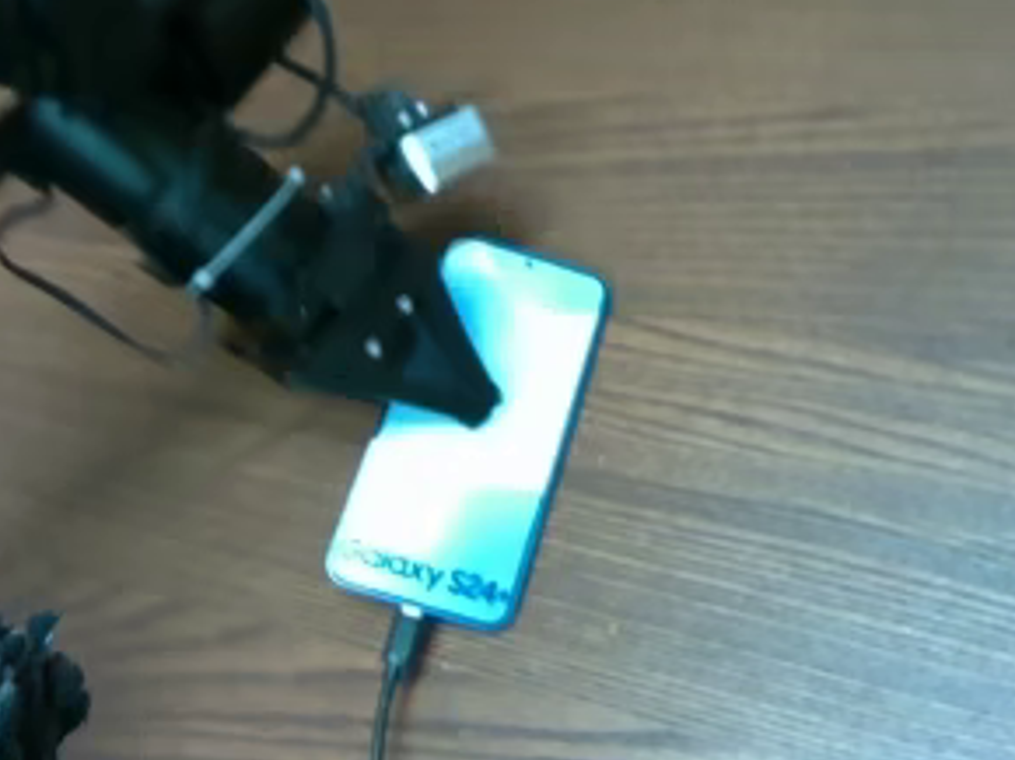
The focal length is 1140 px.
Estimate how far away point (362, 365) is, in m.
0.451
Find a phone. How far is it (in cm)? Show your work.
Location: (435, 541)
Opposite edges: (417, 603), (529, 253)
Size in pixels = √((529 − 417)² + (603 − 253)²) = 367 px
Real size ≈ 16.2 cm
Distance from the camera = focal length × real size / size in pixels = 1140 × 16.2 / 367 = 50.3 cm
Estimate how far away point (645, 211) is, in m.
0.531
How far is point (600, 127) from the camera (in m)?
0.563
